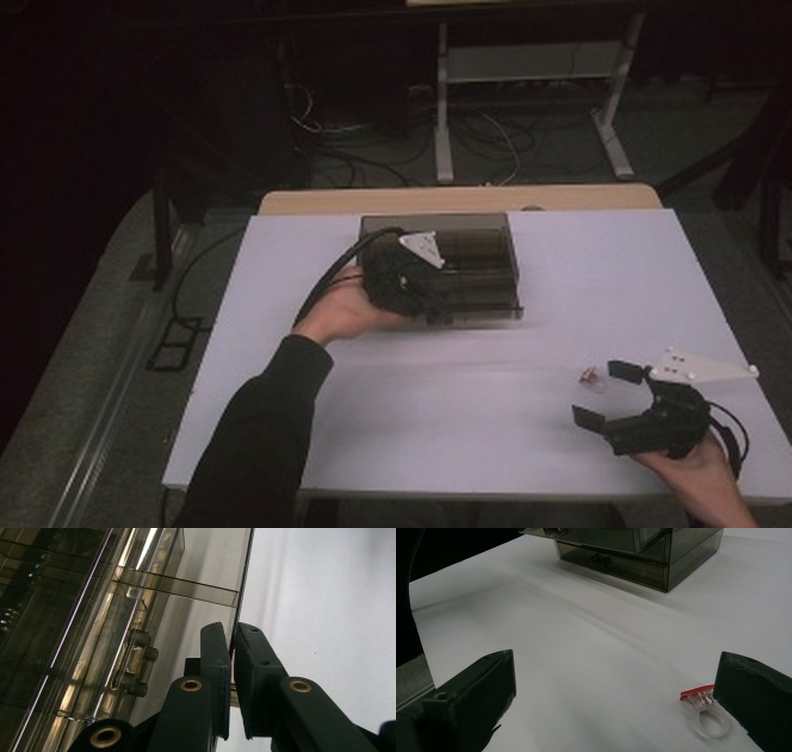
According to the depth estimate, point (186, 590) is 22.0 cm from the camera.
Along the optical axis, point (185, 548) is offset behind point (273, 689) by 15.8 cm.
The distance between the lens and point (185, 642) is 21.0 cm.
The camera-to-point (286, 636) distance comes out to 21.3 cm.
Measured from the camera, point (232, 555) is 23.3 cm away.
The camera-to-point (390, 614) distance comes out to 21.9 cm.
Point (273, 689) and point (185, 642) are 13.8 cm apart.
